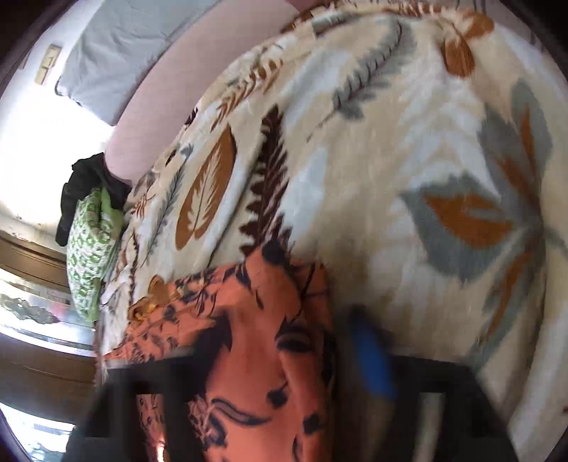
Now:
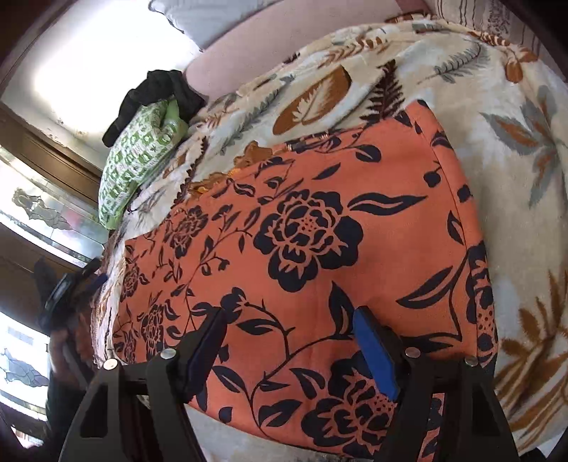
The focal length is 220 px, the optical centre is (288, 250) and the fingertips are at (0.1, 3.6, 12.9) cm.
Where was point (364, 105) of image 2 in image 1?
[243, 202]
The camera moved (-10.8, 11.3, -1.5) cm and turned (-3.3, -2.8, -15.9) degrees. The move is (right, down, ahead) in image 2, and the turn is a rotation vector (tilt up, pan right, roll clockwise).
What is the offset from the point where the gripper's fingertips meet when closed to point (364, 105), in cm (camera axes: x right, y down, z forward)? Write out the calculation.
Same point in image 1: (243, 202)
Lens distortion: too large to triangulate
Estimated depth ≈ 21.0 cm
Right of the camera ≈ 9.2 cm
Down from the camera ≈ -17.6 cm
From the fingertips = (right, down, depth) − fingertips = (9.2, -17.6, 21.0) − (0.1, 3.6, 12.9) = (9.1, -21.2, 8.1) cm
Between the fingers? no
